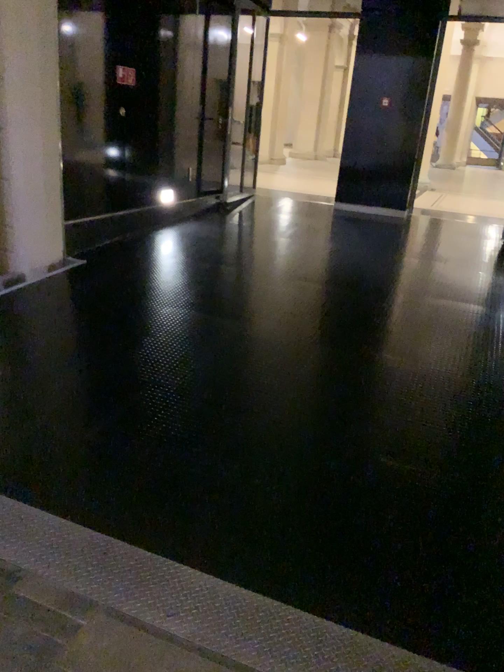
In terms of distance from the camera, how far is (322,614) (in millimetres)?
1810

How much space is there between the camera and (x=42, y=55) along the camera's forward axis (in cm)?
444

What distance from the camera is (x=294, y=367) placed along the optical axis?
3.44 m

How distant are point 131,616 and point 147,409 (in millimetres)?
1242

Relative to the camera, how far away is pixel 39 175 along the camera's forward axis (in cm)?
478

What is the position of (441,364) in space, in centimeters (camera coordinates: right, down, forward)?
(121, 23, 354)

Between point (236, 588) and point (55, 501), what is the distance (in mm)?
821

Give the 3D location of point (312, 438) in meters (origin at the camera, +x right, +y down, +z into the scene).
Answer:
(0.30, 0.54, 2.76)

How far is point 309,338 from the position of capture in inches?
151

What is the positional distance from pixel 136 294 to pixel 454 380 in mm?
2447

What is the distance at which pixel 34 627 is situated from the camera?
171 centimetres

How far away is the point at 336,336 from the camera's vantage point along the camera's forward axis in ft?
12.7

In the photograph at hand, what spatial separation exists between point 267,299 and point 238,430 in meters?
1.85

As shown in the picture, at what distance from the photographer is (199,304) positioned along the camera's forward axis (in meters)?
4.30

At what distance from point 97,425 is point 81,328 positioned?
119cm

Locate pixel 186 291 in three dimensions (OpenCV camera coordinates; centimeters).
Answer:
(-52, -30, 453)

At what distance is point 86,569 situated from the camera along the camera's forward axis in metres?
1.92

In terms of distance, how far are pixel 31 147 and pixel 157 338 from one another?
7.42ft
